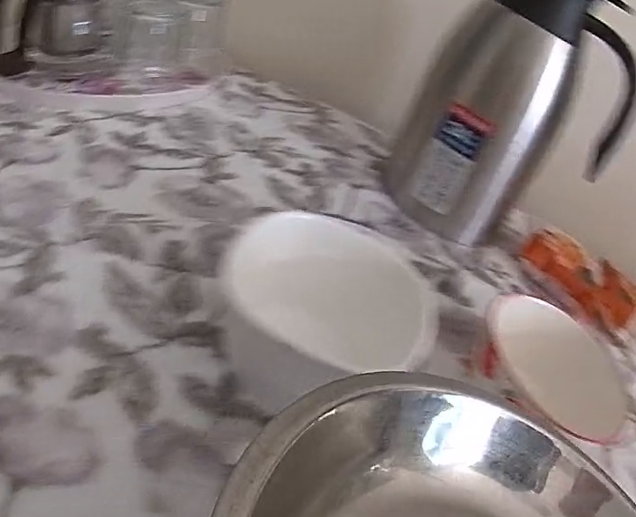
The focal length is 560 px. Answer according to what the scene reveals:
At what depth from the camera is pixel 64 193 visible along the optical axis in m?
0.372

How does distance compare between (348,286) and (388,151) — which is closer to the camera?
(348,286)

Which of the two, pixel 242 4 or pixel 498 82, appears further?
pixel 242 4

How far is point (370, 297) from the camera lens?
0.335 metres

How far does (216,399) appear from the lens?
28.1cm

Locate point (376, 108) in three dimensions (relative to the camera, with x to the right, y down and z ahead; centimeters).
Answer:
(7.2, -18.0, 64.5)

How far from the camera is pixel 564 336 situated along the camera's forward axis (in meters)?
0.363

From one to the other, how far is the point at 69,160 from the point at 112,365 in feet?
0.684

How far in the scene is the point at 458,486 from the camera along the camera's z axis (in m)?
0.190

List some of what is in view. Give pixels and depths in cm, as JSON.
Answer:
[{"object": "strawberry-patterned bowl", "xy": [561, 368], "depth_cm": 36.4}, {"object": "plain white bowl", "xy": [330, 300], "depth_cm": 35.2}, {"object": "steel thermos jug", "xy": [502, 110], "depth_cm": 42.9}]

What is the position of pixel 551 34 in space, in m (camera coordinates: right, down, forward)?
(0.187, -0.190, 0.396)

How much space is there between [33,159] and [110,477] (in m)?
0.280

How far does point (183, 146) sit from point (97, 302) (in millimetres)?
204

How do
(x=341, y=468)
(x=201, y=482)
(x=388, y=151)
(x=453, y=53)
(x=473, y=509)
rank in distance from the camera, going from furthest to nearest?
(x=388, y=151)
(x=453, y=53)
(x=201, y=482)
(x=473, y=509)
(x=341, y=468)

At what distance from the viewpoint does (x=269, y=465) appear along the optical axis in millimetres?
128

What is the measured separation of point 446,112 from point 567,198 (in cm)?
25.0

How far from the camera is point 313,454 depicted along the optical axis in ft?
0.487

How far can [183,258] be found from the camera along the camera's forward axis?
1.161ft
